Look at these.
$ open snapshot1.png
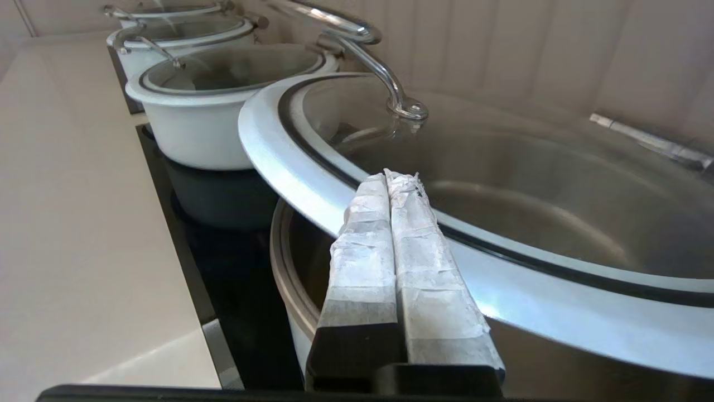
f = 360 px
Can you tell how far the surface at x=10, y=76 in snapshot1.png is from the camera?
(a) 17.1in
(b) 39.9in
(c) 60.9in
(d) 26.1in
b
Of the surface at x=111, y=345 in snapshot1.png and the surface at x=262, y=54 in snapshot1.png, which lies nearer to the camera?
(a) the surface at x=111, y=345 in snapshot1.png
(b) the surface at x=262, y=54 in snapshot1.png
a
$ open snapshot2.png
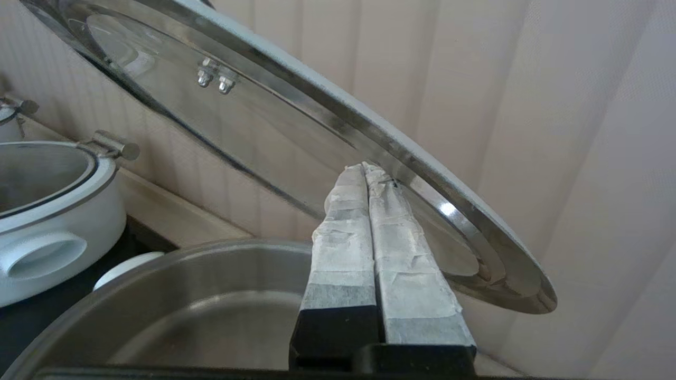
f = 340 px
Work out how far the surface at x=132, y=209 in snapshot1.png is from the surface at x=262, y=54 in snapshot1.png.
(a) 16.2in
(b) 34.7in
a
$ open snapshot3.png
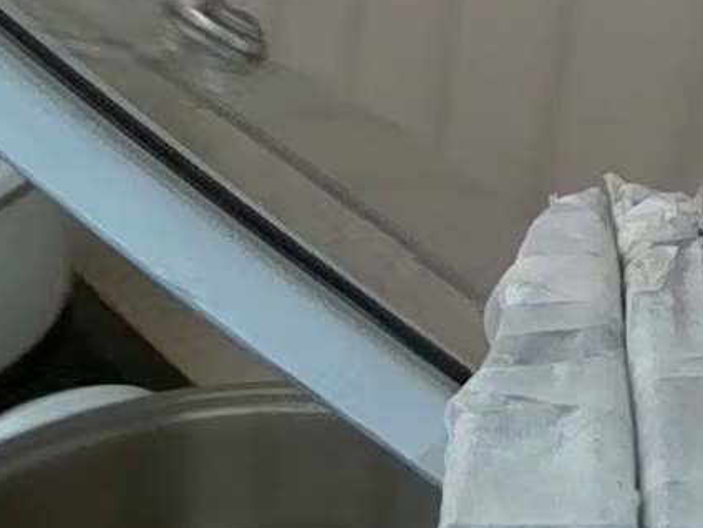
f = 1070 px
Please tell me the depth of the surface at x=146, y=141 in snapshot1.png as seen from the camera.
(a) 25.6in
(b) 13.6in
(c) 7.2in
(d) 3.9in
a
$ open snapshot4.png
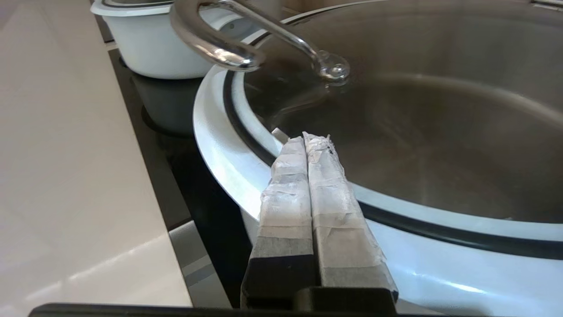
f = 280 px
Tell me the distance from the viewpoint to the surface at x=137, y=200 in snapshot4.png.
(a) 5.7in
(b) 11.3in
b
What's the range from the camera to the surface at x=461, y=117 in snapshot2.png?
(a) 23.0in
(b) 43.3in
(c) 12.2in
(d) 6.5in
c
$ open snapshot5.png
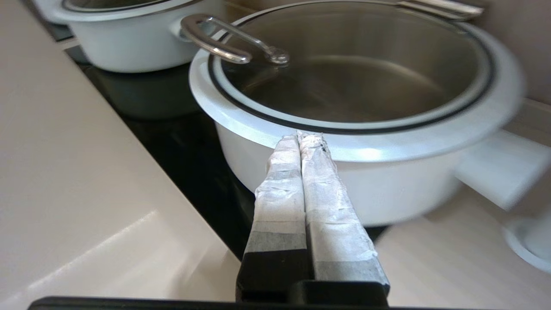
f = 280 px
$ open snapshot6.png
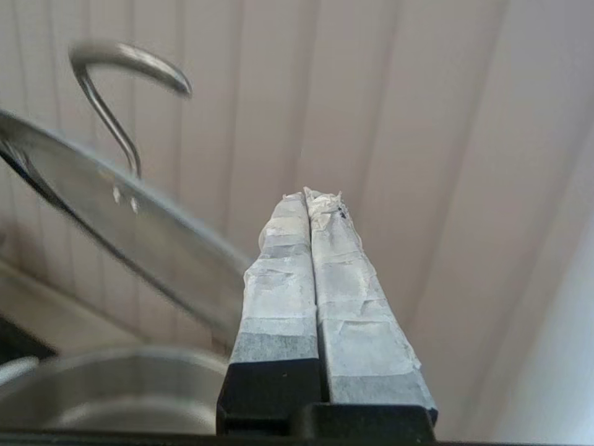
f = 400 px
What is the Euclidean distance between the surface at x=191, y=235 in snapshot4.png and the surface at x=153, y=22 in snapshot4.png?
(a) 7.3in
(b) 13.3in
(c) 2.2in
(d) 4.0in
b
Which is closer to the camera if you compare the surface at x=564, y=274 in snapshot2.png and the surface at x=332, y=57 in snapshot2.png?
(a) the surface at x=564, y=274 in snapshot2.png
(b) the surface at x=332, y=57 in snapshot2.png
a
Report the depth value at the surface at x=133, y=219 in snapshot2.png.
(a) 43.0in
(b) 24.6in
b
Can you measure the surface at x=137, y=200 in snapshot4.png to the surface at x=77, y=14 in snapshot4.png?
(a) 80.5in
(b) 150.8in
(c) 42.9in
c
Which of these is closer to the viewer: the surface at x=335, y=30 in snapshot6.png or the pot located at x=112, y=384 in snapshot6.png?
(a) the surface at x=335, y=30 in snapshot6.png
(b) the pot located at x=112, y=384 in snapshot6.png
a
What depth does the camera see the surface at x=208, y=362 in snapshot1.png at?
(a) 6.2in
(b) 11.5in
b
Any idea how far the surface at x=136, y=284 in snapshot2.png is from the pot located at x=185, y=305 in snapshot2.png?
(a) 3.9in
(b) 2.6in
b
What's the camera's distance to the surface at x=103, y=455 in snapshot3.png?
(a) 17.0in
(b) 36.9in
a
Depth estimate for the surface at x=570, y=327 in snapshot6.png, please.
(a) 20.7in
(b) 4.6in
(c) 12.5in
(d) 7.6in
c
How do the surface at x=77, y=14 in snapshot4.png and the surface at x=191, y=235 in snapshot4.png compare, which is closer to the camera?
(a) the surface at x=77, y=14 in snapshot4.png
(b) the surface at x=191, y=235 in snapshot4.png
b
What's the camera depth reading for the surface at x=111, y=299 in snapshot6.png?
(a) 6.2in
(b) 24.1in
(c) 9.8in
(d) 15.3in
b
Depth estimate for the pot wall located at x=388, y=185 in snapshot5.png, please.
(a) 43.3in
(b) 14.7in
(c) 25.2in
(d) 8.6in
d
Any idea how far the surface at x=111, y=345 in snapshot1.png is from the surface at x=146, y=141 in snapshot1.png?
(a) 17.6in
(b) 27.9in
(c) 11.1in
a
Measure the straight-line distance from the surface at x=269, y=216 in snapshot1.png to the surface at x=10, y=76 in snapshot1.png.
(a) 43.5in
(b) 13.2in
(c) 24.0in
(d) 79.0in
a
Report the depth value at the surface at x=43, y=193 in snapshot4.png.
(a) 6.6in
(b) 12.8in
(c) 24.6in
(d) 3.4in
b
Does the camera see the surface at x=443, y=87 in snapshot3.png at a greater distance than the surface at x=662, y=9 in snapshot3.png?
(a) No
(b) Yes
b
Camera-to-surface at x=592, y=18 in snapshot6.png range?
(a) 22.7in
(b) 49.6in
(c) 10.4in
c
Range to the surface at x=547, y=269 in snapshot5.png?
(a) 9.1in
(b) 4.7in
a
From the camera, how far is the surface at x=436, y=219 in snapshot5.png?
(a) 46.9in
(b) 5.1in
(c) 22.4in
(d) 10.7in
d
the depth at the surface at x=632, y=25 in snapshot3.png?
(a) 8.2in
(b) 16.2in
b
